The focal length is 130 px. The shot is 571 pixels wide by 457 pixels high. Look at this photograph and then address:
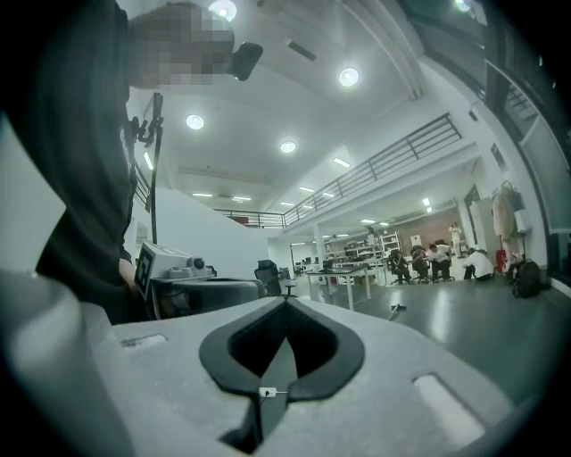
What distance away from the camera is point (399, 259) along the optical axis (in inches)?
140.55

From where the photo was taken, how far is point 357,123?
372.5 cm

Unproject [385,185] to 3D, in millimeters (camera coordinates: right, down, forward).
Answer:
(2625, -1135, 3009)

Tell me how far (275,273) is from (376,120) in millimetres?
5424

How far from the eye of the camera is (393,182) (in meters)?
2.851

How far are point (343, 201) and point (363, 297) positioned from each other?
2.855 metres

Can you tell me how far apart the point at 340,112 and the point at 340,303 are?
5521mm

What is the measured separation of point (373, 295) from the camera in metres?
2.576

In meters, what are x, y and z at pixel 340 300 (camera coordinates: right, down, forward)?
(1.239, 1.701, 2.787)

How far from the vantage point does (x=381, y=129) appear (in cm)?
311.3

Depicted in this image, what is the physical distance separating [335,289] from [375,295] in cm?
138.1

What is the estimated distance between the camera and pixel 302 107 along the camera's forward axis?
3.302 metres

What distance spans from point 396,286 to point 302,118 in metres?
5.685

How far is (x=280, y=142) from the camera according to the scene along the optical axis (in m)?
4.590

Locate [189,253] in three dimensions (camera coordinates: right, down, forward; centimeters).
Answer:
(-246.1, 63.8, 290.1)

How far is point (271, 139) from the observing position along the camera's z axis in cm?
443.2

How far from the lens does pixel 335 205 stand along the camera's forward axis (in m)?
4.361

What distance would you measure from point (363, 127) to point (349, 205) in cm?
286.6
